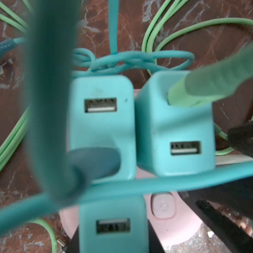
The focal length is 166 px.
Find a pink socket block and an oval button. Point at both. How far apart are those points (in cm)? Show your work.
Pink socket block: at (187, 227), depth ≈ 10.8 cm
Oval button: at (162, 206), depth ≈ 10.8 cm
Offset across the image ≈ 2.1 cm
Depth offset = 10.8 - 10.8 = 0.0 cm
Distance = √(offset across the image² + depth offset²) = √(2.1² + 0.0²) = 2.1 cm
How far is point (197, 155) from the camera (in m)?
0.063
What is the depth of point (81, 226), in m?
0.061
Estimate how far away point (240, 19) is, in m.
0.144
